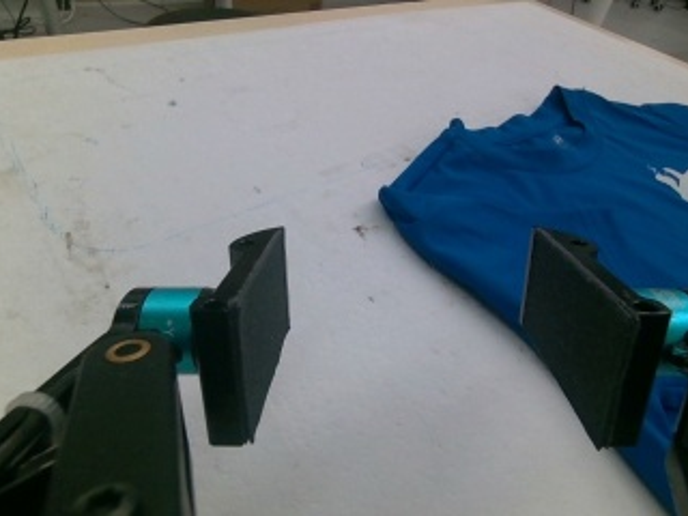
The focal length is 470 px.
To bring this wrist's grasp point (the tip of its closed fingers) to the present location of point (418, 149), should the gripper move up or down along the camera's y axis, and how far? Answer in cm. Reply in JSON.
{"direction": "up", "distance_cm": 7.1}

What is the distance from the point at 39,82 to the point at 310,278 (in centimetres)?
22.7

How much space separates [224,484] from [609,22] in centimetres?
348.0

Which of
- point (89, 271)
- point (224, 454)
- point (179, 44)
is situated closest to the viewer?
point (224, 454)

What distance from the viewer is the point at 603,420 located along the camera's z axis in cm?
7.7

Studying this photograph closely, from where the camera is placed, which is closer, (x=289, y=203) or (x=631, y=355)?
(x=631, y=355)

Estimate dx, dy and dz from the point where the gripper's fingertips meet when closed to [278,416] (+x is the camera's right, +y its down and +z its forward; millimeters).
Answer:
(-37, 51, 48)

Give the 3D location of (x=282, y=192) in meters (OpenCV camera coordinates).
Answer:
(-0.032, -0.034, 0.246)

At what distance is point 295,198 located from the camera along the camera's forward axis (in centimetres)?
24.3

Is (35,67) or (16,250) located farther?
(35,67)

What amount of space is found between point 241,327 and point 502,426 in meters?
0.12

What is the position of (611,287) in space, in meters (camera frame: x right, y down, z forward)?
(0.047, 0.005, 0.079)

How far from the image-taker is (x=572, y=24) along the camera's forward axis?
55.6 centimetres

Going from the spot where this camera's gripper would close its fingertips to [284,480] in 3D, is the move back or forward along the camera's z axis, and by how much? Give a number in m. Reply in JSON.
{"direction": "forward", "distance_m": 0.033}

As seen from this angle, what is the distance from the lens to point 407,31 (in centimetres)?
45.2

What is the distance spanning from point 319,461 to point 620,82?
0.46 m

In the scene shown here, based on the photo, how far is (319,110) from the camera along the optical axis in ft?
1.03

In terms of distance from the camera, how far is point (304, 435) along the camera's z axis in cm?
15.5

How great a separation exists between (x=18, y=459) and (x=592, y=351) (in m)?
0.09

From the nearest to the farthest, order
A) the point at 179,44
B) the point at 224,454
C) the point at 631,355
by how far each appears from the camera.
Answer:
the point at 631,355
the point at 224,454
the point at 179,44

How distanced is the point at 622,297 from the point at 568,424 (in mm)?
114

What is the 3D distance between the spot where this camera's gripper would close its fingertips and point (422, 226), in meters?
0.11

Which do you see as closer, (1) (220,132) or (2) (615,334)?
(2) (615,334)

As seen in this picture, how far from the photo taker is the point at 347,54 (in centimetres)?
38.8

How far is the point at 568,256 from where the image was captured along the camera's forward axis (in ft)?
0.30

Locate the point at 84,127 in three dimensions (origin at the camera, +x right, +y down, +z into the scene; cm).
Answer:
(-14.4, -7.3, 26.6)

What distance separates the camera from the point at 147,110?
28.6cm
